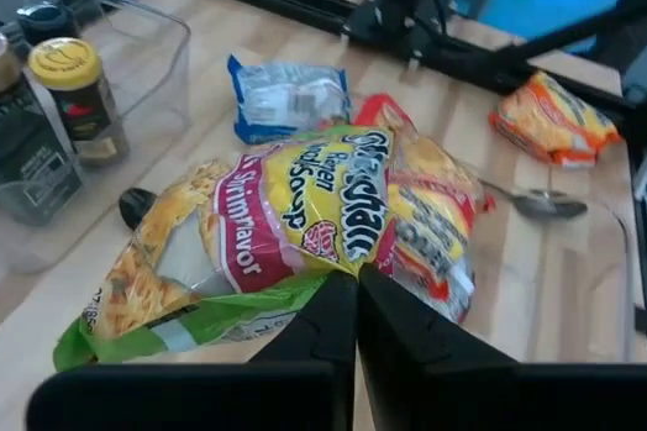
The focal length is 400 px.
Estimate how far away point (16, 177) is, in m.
0.297
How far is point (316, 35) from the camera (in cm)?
59.1
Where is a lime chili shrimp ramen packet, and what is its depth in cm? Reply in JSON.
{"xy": [272, 216], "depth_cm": 12.3}
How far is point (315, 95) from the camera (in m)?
0.423
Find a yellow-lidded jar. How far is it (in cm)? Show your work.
Position in the image: (66, 64)
Edges: (52, 40), (117, 161)
Size in the image = √((117 - 52)² + (161 - 40)²) = 137 px
True size ≈ 11.4 cm
Distance = focal length × true size / size in the image = 400 × 11.4 / 137 = 33.3 cm
